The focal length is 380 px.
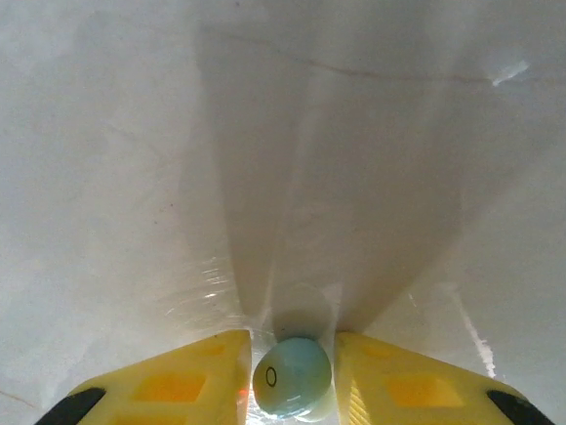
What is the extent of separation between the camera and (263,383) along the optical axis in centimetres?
8.6

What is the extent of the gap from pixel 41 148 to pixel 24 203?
0.015m

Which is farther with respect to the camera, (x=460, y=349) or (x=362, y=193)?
(x=460, y=349)

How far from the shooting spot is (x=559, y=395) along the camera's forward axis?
0.311ft

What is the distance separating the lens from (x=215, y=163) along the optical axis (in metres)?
0.063

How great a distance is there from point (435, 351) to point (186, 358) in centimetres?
5.6

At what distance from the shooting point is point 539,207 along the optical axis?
0.061 meters

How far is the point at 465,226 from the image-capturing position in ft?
0.214

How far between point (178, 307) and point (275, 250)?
31mm

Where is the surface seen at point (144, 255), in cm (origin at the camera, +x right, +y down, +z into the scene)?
(-2.8, 0.9, 7.8)

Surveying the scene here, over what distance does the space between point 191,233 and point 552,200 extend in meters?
0.062

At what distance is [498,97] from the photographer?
5.1 centimetres

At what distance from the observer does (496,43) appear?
0.047m

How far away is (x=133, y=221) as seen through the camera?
0.238 ft

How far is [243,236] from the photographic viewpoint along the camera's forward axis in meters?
0.072

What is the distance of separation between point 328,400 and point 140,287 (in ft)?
0.170

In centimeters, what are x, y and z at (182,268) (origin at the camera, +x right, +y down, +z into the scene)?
(-2.1, 1.2, 7.9)

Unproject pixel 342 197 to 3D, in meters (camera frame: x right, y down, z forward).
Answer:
(0.010, -0.002, 0.064)

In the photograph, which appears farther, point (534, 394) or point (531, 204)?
point (534, 394)

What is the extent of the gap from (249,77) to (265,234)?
2.9 cm

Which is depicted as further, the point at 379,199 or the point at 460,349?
the point at 460,349
